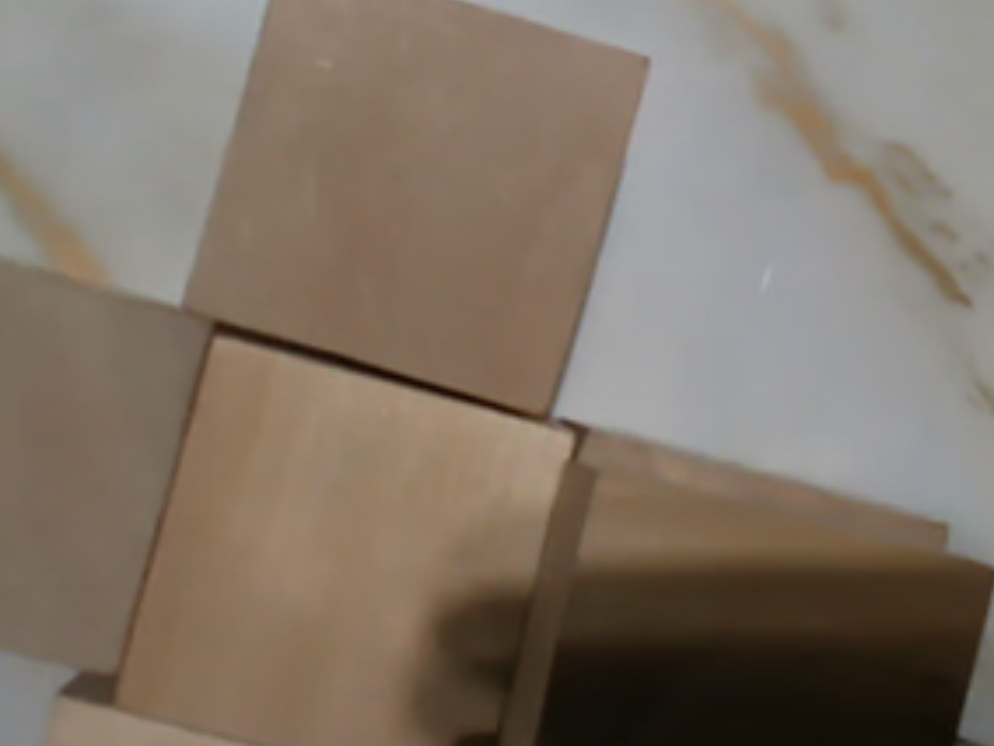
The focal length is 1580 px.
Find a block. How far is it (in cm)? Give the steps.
Location: (432, 127)
Opposite edges: (235, 129), (601, 238)
Apparent span = sqrt((601 - 235)**2 + (238 - 129)**2) = 382 px
Actual span ~ 5.8 cm
Depth = focal length * actual span / apparent span = 1580 * 5.8 / 382 = 24.0 cm
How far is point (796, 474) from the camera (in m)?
0.302
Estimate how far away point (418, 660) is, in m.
0.244
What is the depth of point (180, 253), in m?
0.301
